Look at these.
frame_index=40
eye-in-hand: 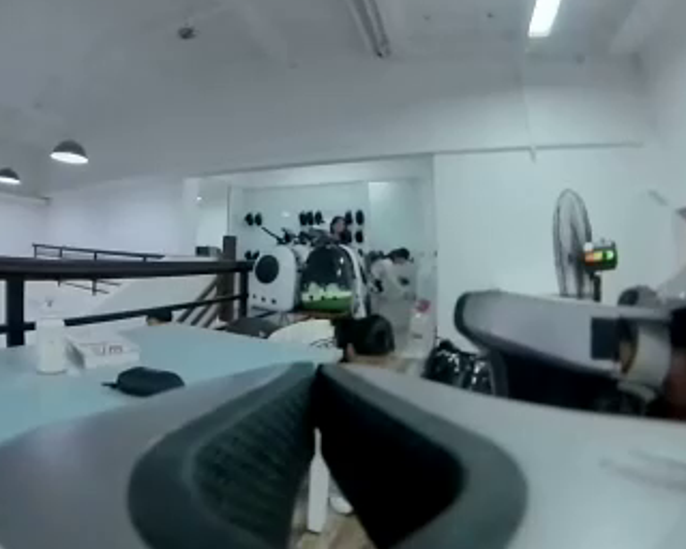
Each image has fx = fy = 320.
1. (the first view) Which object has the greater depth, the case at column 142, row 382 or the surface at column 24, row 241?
The surface at column 24, row 241.
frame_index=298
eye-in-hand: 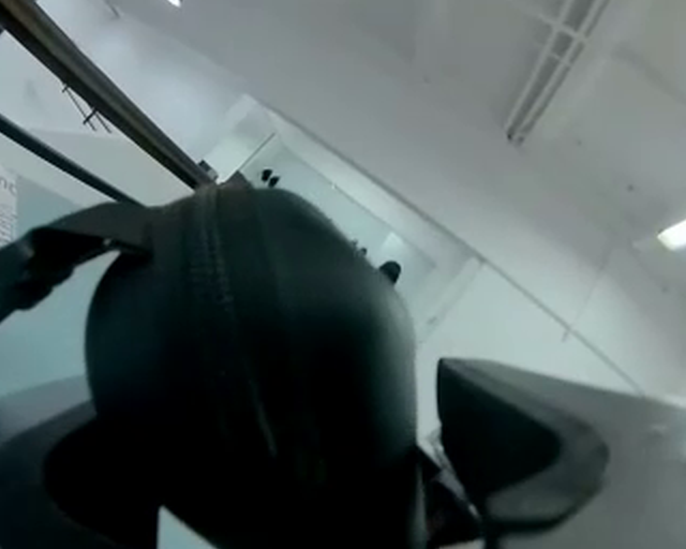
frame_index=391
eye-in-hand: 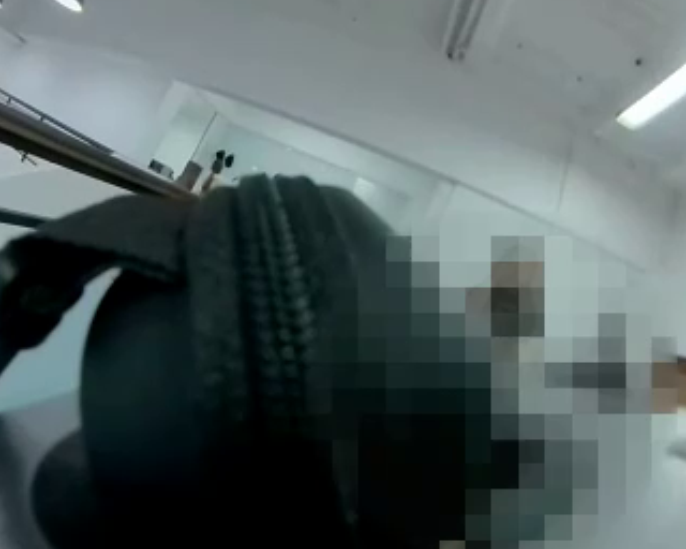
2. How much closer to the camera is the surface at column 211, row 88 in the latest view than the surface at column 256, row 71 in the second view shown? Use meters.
0.50 m.
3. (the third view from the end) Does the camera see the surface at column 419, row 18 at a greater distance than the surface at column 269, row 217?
No.
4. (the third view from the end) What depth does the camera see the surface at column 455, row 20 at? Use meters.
2.79 m.
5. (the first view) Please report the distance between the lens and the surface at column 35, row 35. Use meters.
2.23 m.
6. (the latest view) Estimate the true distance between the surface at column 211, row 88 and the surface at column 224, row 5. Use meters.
1.24 m.
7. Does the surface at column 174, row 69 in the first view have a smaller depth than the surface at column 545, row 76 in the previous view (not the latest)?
No.
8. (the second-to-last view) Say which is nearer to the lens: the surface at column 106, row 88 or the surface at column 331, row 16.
The surface at column 106, row 88.
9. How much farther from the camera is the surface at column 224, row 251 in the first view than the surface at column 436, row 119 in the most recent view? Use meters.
1.10 m.
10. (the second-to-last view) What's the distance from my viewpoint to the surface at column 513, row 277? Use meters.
3.09 m.
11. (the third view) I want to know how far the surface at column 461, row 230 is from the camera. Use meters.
3.12 m.
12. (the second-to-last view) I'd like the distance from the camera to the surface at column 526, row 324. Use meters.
3.05 m.
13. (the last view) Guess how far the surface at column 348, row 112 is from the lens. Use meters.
3.09 m.
